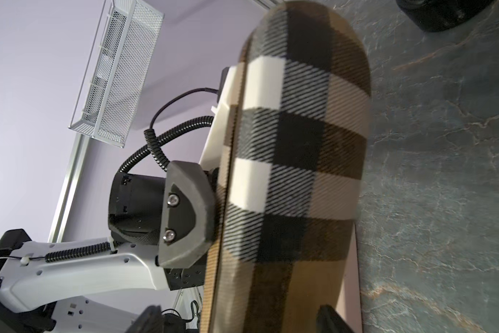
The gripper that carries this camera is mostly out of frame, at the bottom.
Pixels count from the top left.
I need to line up with the plaid case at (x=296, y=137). How far sideways (cm)? About 1.9 centimeters to the right, I think.
find the forward offset of the plaid case from the fingertips along the gripper's pointing direction
Use cm. Roughly 1.2 centimeters.
Would the jaws have to travel up or down in the wrist-cam image to be aimed directly at the plaid case? I'd say up.
